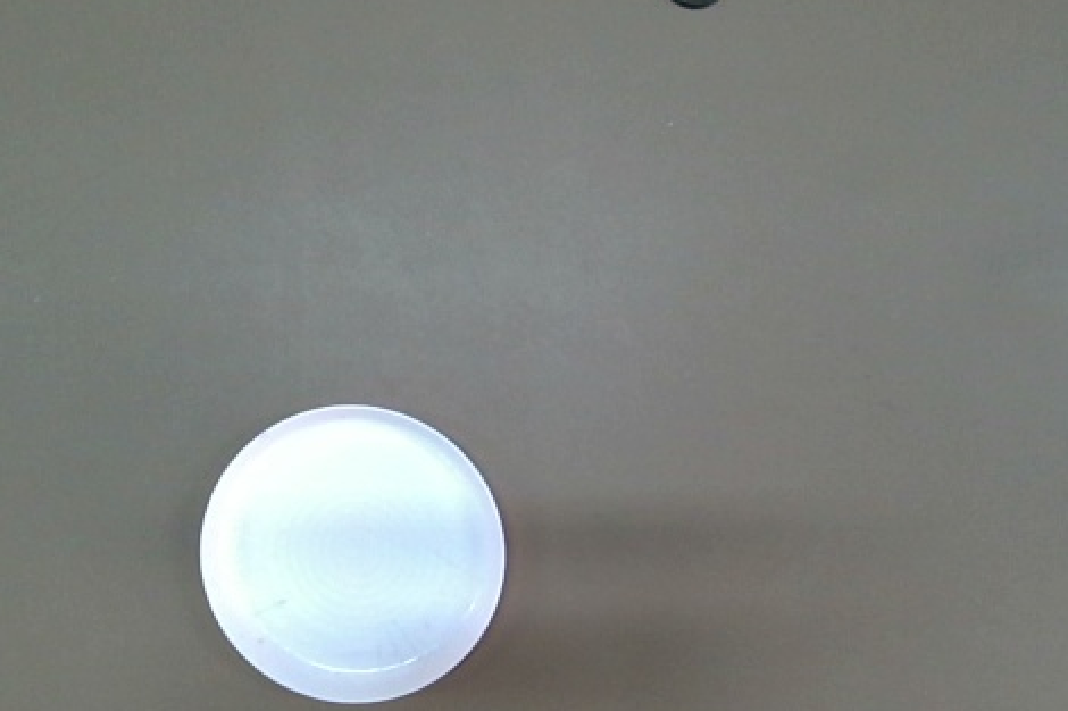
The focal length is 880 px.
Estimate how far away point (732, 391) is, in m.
0.550
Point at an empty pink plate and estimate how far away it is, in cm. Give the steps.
Position in the image: (353, 555)
Edges: (201, 554), (505, 554)
Size in pixels = 505 - 201 = 304 px
True size ≈ 18.6 cm
Depth = focal length × true size / size in pixels = 880 × 18.6 / 304 = 53.8 cm
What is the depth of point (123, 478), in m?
0.544
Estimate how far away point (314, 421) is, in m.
0.531
